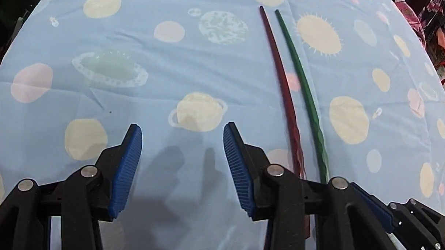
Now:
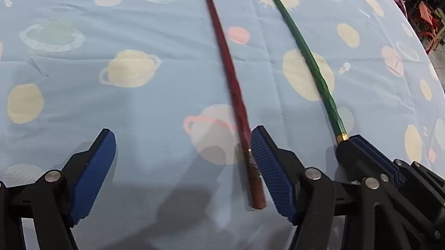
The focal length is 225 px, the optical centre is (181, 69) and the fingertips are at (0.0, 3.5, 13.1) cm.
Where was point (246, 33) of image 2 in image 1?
[298, 79]
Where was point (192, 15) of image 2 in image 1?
[252, 60]
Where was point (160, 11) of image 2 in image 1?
[222, 52]
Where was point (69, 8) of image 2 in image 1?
[126, 38]
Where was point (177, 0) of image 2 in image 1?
[237, 42]
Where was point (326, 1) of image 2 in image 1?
[363, 46]
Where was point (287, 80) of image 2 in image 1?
[332, 125]
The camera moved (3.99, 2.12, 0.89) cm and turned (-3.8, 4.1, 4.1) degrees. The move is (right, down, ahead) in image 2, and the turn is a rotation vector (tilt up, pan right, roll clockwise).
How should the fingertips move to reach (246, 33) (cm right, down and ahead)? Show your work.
In image 1: (298, 79)
Lens distortion: too large to triangulate
Depth by eye ≈ 18.6 cm
Right of the camera ≈ 5.5 cm
Down from the camera ≈ -3.1 cm
Offset = (right, down, depth) - fingertips = (5.5, -3.1, 18.6) - (0.0, 3.5, 13.1) = (5.5, -6.6, 5.5) cm
Would the fingertips close on that exact spot? no
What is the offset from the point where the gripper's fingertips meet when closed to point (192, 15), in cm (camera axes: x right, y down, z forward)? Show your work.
In image 1: (252, 60)
Lens distortion: small
With the camera's turn undone = (252, 60) rotated by (3.8, -4.1, -4.1) degrees = (234, 41)
Shift in x = 234 - 192 = 42 px
Pixels from centre = 234 - 181 = 53 px
Depth = (focal length · move right - pixels from centre · move ahead) / shift = (225 · 3.99 - 53 · 0.89) / 42 = (897.75 - 47.17) / 42 = 850.58 / 42 = 20.3 cm
Right of the camera = (x - centre x) · depth / focal length = (192 - 181) · 20.3 / 225 = 1.0 cm
Down from the camera = (y - centre y) · depth / focal length = (15 - 69) · 20.3 / 225 = -4.9 cm
Offset = (right, down, depth) - fingertips = (1.0, -4.9, 20.3) - (0.0, 3.5, 13.1) = (1.0, -8.4, 7.2) cm
Would the fingertips close on that exact spot? no
